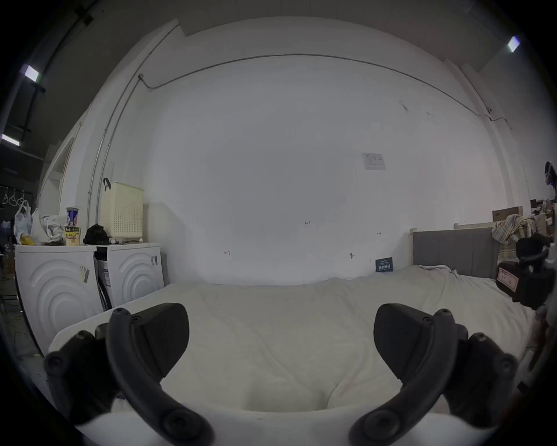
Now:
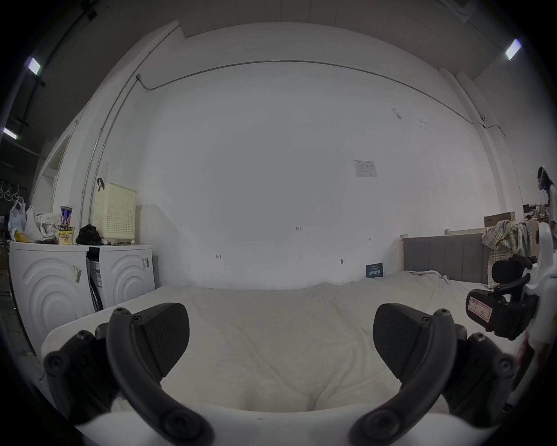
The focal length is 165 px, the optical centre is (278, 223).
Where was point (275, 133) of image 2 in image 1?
[281, 127]
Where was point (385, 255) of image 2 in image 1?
[395, 250]
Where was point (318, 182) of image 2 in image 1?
[326, 176]
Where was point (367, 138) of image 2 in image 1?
[374, 130]
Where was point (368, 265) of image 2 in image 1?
[378, 259]
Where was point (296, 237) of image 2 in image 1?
[305, 232]
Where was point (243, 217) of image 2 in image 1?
[252, 212]
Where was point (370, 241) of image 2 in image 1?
[380, 235]
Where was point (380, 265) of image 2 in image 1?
[390, 259]
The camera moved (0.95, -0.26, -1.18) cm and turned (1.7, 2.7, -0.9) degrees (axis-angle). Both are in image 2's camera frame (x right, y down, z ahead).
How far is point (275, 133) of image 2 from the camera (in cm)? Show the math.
Match in image 1: (281, 127)
Lens distortion: too large to triangulate
Depth ≈ 135.7 cm
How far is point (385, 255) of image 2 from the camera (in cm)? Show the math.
Match in image 1: (395, 250)
Lens distortion: too large to triangulate
Depth ≈ 123.2 cm
